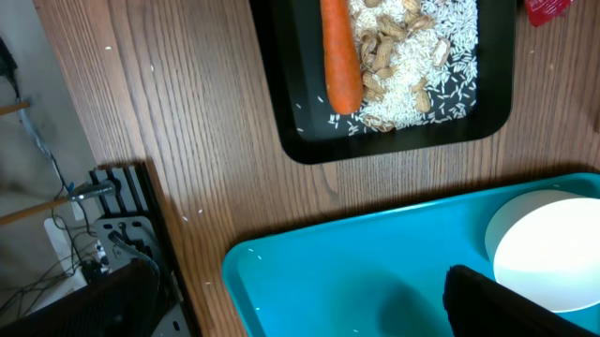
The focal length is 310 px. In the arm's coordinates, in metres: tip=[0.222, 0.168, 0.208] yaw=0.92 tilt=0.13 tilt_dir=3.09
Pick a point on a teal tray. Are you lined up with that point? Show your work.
Teal tray: pixel (342, 277)
Spot straight below the gripper: (316, 129)
Offset right in the picture ≈ 0.036 m
Offset up in the picture ≈ -0.174 m
Picture right, in the arm's axes = (cos(yaw), sin(yaw)) = (cos(0.92), sin(0.92)) = (0.606, 0.796)
Picture up, in the arm's axes = (-sin(yaw), cos(yaw)) = (-0.796, 0.606)
Move = offset right × picture right + offset up × picture up = 0.036 × (0.606, 0.796) + (-0.174) × (-0.796, 0.606) = (0.160, -0.077) m
New position = tip + move = (0.222, 0.168) + (0.160, -0.077) = (0.382, 0.091) m
Distance to move = √(0.160² + (-0.077)²) = 0.178 m
Lined up (within 0.02 m)? 0.178 ≥ 0.02, so no
